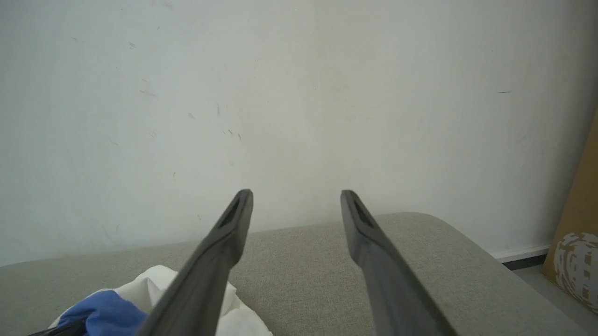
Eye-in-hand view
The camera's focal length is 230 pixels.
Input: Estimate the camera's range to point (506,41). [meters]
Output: 0.493 m.
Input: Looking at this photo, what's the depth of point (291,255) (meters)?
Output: 0.401 m.
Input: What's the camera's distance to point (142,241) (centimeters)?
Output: 61.5 cm.
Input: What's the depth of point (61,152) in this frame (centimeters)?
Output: 52.3 cm.
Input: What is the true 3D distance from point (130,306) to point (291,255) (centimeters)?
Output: 24.2 cm.
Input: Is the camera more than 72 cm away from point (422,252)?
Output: No.
